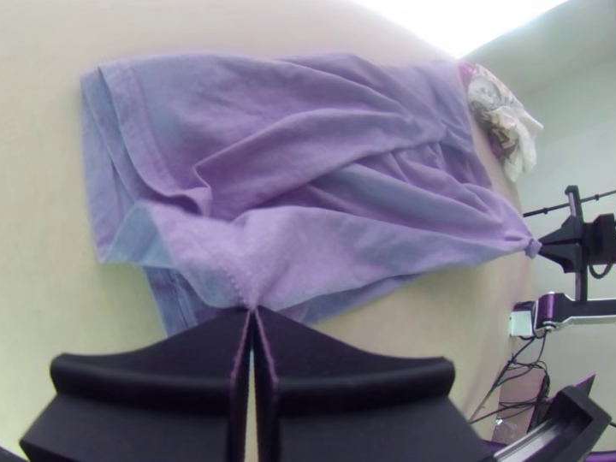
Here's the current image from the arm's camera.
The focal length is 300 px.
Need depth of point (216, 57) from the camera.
The depth is 0.196 m.
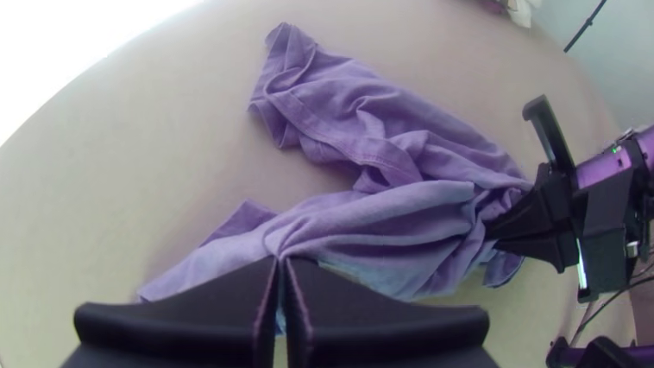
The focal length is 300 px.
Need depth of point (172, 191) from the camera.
The depth is 0.270 m.
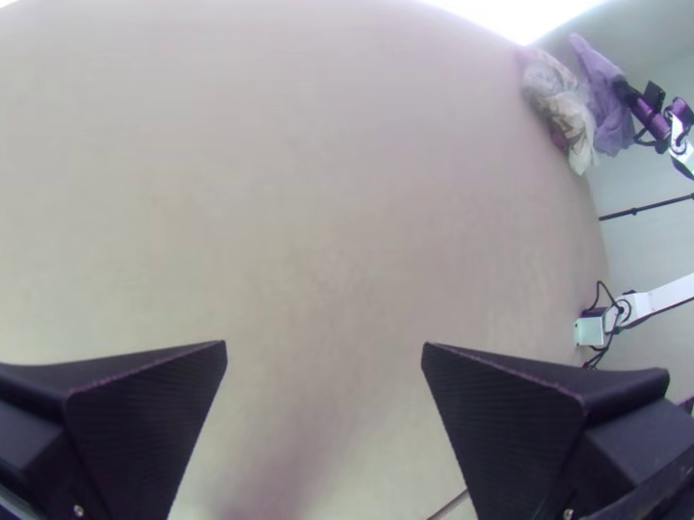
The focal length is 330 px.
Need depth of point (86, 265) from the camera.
The depth is 0.196 m.
